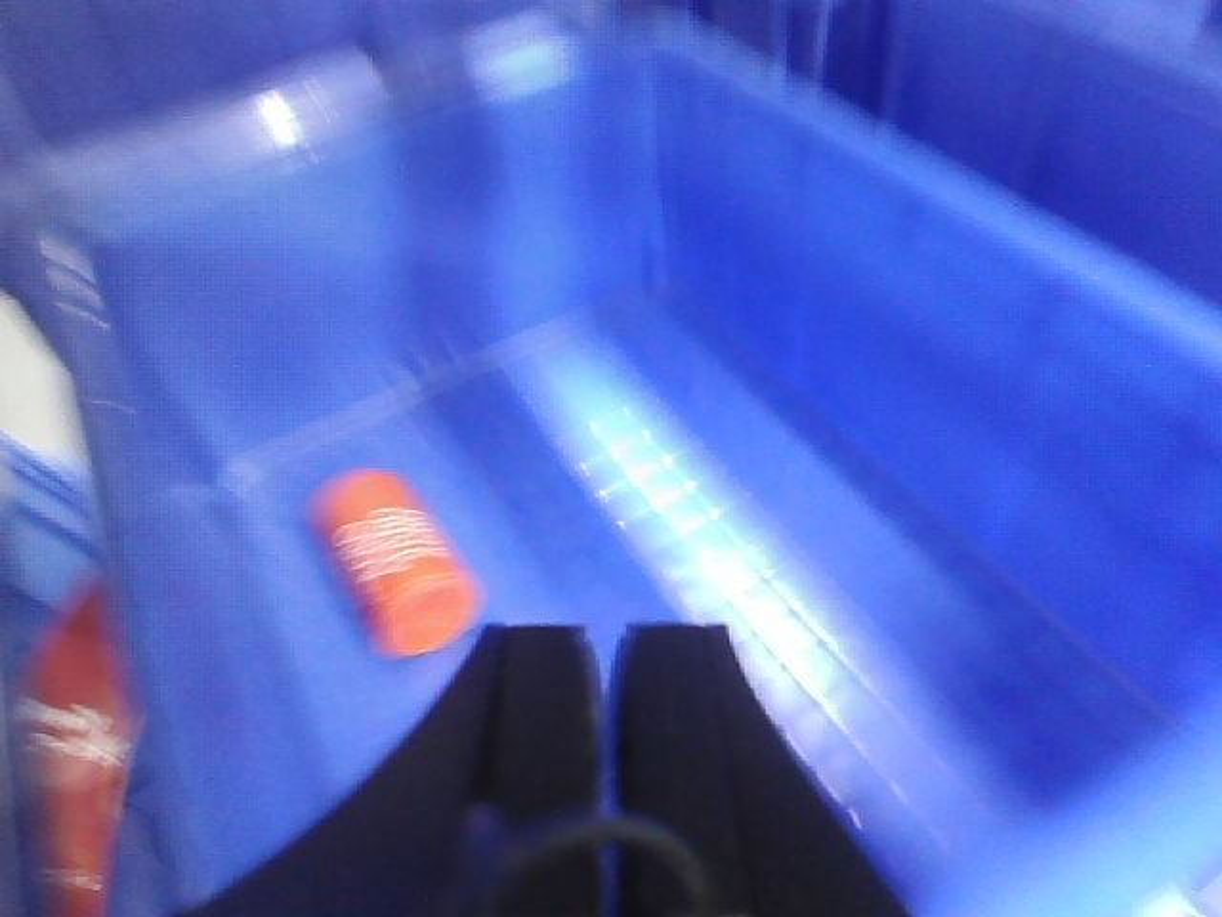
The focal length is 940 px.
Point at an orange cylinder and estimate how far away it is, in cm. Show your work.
Pixel: (392, 558)
Edges: (347, 583), (443, 535)
Span in pixels = sqrt((443 - 347)**2 + (583 - 535)**2) = 107 px
Actual span ~ 4.9 cm
Distance from the camera = focal length * actual span / span in pixels = 940 * 4.9 / 107 = 43.0 cm
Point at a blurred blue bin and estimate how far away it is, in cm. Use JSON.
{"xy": [917, 383], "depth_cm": 41.6}
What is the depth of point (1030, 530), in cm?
39.3
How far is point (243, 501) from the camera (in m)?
0.512
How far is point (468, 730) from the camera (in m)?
0.091
